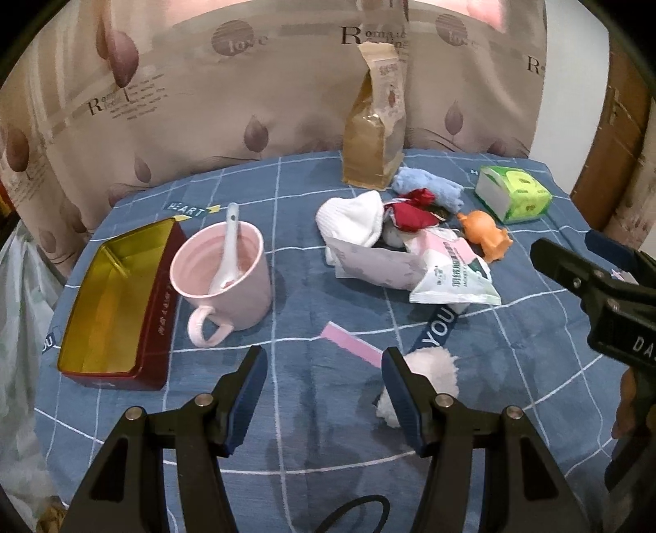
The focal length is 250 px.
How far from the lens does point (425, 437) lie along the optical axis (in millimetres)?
61

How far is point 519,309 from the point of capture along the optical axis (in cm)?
23.9

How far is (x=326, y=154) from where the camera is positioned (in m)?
0.482

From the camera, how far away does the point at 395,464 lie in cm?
15.7

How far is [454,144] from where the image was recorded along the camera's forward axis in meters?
0.492

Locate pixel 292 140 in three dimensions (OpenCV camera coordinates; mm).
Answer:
(-65, -304, 474)

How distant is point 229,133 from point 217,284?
36.3 cm

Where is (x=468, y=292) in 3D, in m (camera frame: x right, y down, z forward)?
(0.137, 0.009, 0.208)

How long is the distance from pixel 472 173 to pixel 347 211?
34.9 centimetres

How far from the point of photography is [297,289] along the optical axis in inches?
11.09

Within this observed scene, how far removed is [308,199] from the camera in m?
0.386

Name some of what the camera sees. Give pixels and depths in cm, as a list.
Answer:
- fluffy white toy (431,369): 16.6 cm

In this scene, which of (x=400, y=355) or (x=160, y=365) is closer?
(x=400, y=355)

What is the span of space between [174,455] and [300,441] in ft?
0.430

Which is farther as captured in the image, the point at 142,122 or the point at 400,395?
the point at 142,122

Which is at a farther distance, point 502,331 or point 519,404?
point 502,331

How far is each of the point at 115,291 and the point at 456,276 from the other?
0.463m

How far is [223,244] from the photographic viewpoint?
0.829ft
